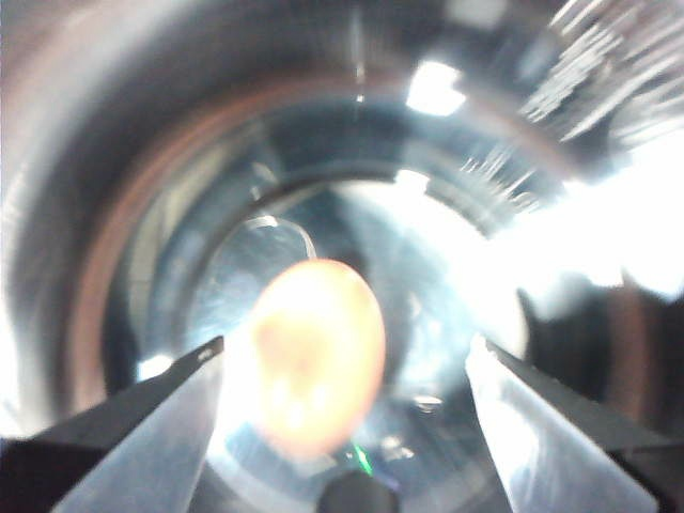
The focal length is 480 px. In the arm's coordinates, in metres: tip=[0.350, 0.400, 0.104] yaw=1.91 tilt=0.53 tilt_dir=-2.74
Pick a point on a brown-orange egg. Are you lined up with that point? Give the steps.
Brown-orange egg: pixel (314, 357)
Where the gripper would land: (350, 348)
Error right in the image ≈ -0.009 m
Error up in the image ≈ -0.002 m
Image right, in the arm's axes = (cos(yaw), sin(yaw)) = (cos(1.91), sin(1.91)) = (-0.333, 0.943)
Image up, in the arm's axes = (-sin(yaw), cos(yaw)) = (-0.943, -0.333)
Move = error right × image right + error up × image up = -0.009 × (-0.333, 0.943) + (-0.002) × (-0.943, -0.333) = (0.005, -0.008) m
New position = tip + move = (0.350, 0.400) + (0.005, -0.008) = (0.355, 0.392) m
Length of the move = √(0.005² + (-0.008)²) = 0.009 m
Lined up (within 0.02 m)? 0.009 < 0.02, so yes
